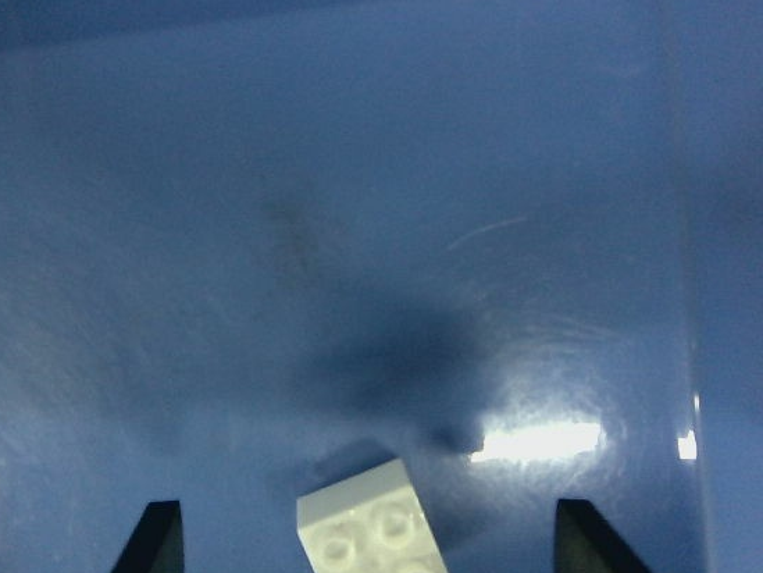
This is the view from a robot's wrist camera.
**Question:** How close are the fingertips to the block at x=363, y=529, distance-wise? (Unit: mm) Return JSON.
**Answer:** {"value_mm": 9}

